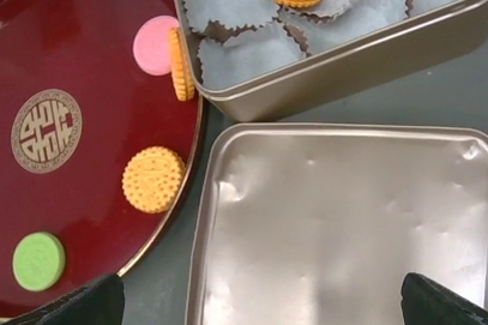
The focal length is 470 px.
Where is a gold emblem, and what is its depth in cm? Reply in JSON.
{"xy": [48, 121], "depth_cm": 38.2}
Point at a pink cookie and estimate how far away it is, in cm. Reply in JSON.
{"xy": [149, 48], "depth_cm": 35.6}
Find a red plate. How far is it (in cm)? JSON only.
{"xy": [29, 46], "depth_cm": 40.0}
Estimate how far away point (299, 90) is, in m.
0.292
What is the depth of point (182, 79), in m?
0.315
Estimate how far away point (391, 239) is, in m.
0.293
